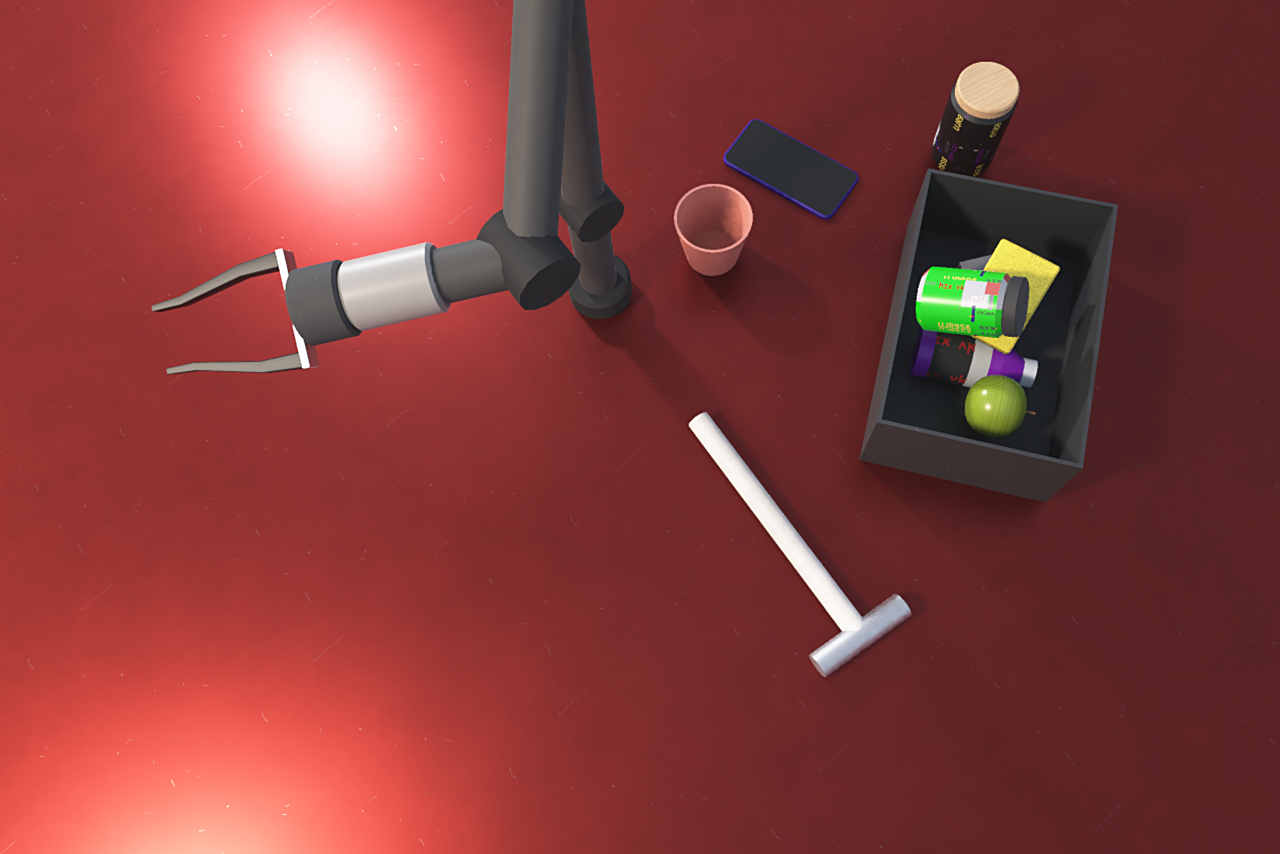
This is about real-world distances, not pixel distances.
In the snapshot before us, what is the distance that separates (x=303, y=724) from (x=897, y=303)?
764 mm

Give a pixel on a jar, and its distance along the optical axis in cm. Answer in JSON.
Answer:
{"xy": [975, 118], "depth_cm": 118.3}

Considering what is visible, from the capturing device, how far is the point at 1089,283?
3.798ft

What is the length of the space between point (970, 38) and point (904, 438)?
0.591 metres

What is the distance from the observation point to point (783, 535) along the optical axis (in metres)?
1.125

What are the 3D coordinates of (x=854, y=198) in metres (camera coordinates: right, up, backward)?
(0.257, 0.274, -1.286)

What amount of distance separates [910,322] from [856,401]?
116 mm

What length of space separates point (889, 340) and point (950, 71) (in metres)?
0.423

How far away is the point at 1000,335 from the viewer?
3.542 ft

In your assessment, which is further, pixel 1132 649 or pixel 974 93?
pixel 974 93

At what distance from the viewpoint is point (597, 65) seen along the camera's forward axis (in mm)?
1370

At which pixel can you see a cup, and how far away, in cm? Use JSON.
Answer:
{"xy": [713, 227], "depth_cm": 127.1}

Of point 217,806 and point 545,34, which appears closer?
point 545,34

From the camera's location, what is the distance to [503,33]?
1.395m

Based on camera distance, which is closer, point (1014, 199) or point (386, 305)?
point (386, 305)

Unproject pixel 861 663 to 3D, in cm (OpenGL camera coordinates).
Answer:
(22.7, -24.3, -110.1)

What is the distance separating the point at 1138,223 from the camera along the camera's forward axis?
4.120ft

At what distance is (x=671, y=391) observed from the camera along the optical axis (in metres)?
1.213

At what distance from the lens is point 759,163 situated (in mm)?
1300
